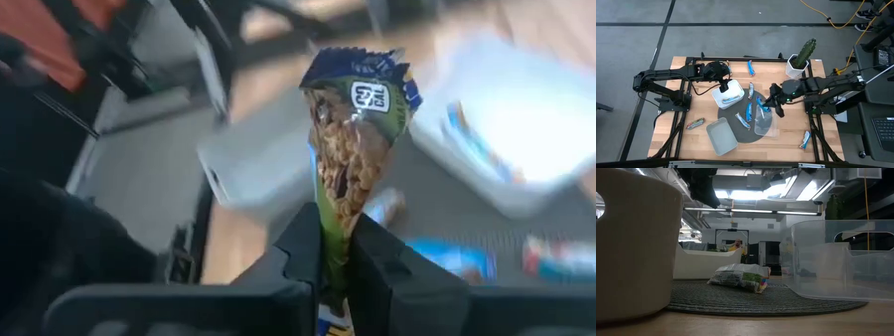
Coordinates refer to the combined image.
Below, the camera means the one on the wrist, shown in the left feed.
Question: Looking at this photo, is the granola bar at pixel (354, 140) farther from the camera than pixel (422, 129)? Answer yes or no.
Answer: No.

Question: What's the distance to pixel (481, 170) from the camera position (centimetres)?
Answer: 34.5 centimetres.

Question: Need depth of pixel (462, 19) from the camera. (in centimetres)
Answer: 52.9 centimetres.

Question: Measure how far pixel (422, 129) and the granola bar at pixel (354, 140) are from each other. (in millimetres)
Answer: 347 millimetres.

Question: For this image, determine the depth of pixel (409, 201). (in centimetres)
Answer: 40.0 centimetres.

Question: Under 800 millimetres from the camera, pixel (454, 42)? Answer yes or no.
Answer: Yes.

